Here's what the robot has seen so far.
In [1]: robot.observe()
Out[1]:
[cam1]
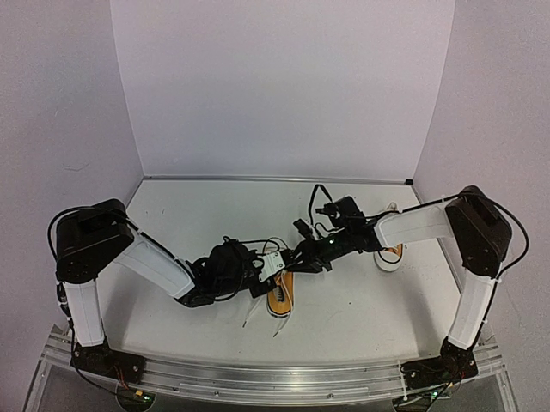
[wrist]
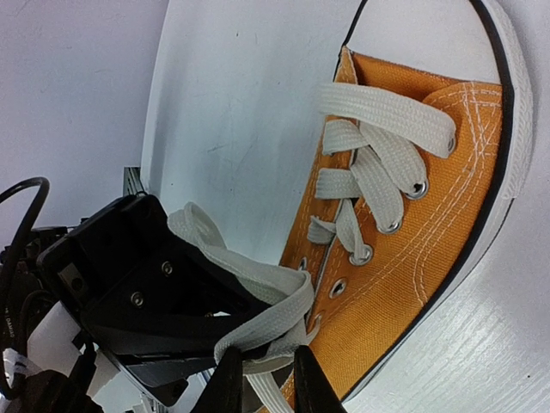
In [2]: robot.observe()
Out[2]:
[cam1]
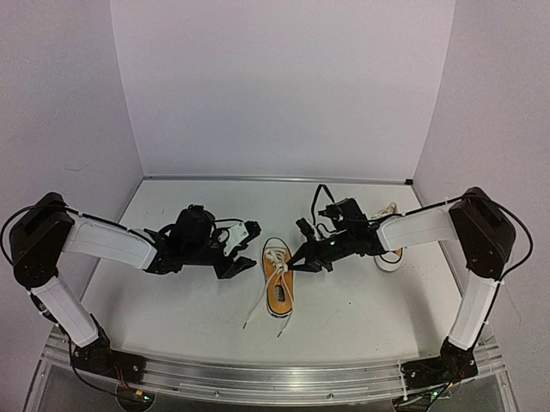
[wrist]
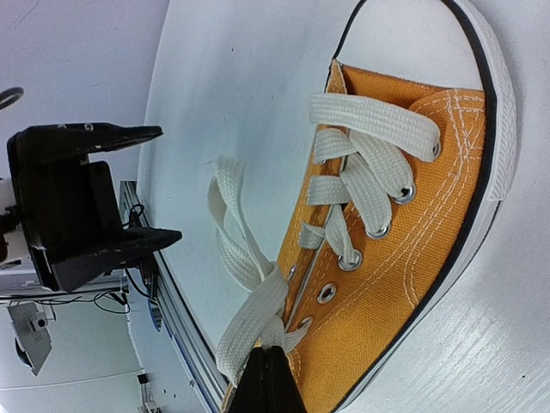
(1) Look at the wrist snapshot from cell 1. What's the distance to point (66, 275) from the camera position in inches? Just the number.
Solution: 4.3
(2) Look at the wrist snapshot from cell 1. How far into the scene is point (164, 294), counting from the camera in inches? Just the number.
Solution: 4.8
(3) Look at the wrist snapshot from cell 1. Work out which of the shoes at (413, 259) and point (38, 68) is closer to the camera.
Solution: shoes at (413, 259)
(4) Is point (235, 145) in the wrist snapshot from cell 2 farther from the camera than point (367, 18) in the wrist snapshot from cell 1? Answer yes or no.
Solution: Yes
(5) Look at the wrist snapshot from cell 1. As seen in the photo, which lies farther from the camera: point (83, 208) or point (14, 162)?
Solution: point (83, 208)
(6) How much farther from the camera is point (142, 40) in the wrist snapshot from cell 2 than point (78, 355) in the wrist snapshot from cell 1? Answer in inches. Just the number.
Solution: 15.0
